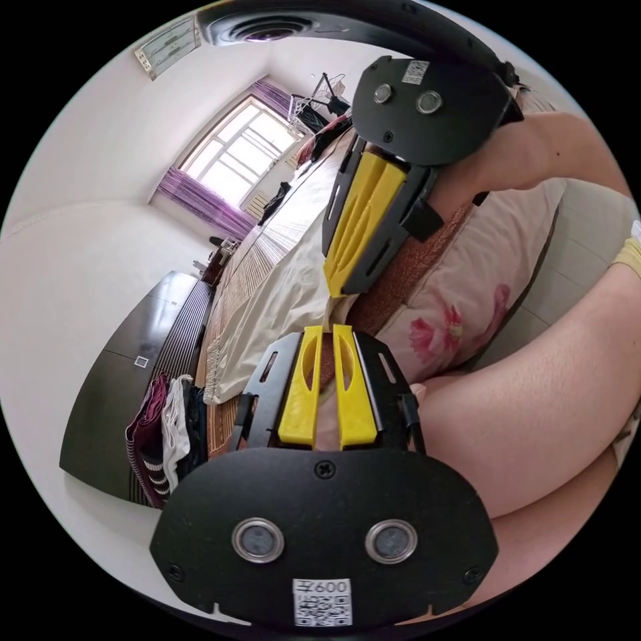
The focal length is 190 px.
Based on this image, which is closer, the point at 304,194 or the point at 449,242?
the point at 449,242

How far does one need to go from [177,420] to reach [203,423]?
0.179 metres

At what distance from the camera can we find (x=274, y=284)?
91.2cm

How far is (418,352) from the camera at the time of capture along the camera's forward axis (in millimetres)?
405

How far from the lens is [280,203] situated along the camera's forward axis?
222.7cm

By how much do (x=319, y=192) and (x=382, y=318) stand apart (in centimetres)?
123.8

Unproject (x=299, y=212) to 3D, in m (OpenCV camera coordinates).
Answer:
(-0.201, -0.883, 1.296)

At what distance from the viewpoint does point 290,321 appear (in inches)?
24.26

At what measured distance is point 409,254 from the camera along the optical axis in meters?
0.419

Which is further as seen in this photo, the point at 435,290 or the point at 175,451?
the point at 175,451

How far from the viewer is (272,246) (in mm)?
1409

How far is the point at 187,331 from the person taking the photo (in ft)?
8.107

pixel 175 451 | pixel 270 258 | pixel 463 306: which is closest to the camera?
pixel 463 306

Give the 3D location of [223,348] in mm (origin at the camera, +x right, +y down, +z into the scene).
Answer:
(-559, 116, 945)

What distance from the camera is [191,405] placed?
0.978 meters

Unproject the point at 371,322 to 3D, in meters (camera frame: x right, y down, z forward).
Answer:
(0.108, -0.013, 0.437)

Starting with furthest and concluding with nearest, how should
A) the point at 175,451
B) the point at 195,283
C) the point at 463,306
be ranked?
the point at 195,283, the point at 175,451, the point at 463,306

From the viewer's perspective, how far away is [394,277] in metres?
0.428

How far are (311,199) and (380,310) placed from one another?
1249 mm

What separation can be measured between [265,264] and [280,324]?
2.717 ft

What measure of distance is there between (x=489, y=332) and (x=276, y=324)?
0.707 m

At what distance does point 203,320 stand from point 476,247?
3534 millimetres

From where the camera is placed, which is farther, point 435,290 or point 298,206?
point 298,206
